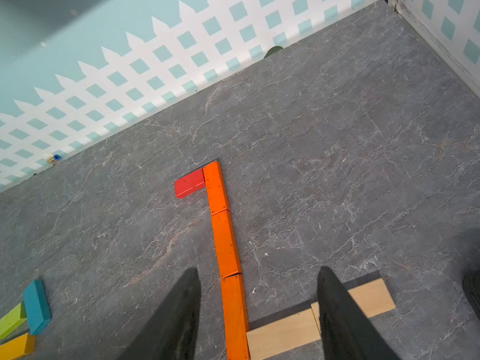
How far is the red wooden block seen at x=189, y=183 laterally from where the fingertips are? Answer: 132 millimeters to the left.
What forward distance along the gripper's axis separates the fingertips from the red wooden block seen at x=189, y=183? Answer: 309 millimeters.
